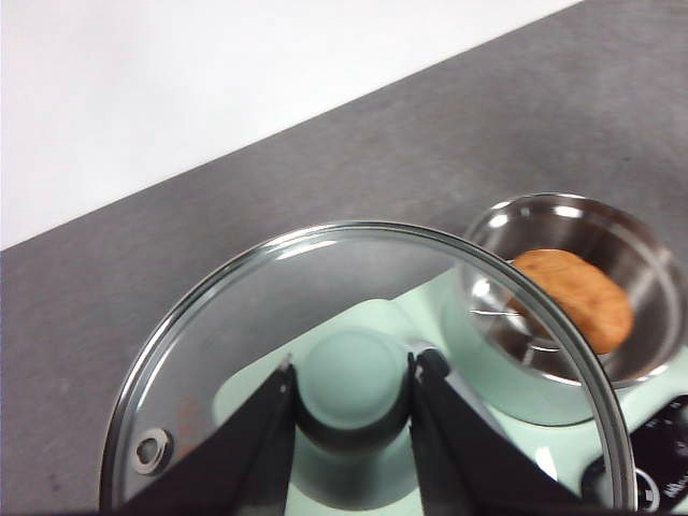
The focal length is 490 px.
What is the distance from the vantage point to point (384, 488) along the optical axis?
120mm

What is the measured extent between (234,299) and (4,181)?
44.8 cm

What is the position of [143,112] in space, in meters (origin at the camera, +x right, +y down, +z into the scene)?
(-0.223, -0.157, 0.525)

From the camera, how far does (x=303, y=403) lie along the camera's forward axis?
0.11 m

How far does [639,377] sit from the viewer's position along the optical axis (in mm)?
300

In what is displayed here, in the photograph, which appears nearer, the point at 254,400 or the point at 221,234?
the point at 254,400

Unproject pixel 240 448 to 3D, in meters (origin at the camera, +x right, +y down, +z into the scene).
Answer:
(-0.019, 0.032, 0.082)

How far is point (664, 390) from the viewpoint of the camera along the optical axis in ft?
1.25

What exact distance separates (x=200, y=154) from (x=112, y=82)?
138 mm

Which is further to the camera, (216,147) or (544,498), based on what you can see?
(216,147)

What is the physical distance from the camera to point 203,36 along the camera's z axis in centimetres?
50.3

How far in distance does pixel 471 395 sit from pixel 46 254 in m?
0.48

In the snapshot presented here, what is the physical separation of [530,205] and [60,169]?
471 millimetres

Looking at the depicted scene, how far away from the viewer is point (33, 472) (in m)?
0.41

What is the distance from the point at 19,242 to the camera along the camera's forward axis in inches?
21.82

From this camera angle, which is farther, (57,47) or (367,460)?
(57,47)

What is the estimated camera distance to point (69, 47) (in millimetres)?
441

